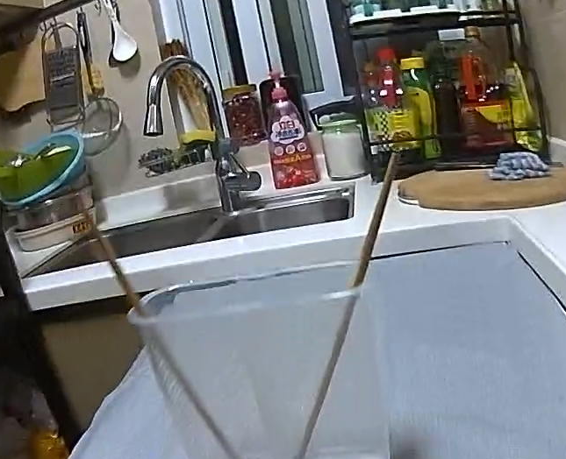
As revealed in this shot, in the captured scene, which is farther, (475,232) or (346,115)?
(346,115)

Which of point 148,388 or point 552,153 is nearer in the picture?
point 148,388

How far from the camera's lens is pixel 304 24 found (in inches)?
53.21

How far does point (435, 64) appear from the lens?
1.162 m

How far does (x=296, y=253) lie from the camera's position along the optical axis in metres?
0.793

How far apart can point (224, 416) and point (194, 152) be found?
3.006 ft

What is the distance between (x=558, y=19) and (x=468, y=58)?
9.30 inches

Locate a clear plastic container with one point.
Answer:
(269, 393)

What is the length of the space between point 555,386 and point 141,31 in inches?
50.00

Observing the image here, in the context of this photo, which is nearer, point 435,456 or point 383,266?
point 435,456

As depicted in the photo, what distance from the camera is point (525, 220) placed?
70.5 cm

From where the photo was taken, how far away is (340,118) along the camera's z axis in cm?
131.3

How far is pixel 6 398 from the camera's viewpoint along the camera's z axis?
35.40 inches

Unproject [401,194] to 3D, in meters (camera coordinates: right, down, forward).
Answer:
(0.213, -0.068, 0.963)

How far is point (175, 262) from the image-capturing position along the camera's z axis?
83.1cm

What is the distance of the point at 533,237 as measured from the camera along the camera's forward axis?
24.82 inches

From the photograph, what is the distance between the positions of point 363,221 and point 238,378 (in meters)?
0.563

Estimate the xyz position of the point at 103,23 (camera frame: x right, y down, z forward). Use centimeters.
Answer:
(-46.8, -56.5, 130.7)
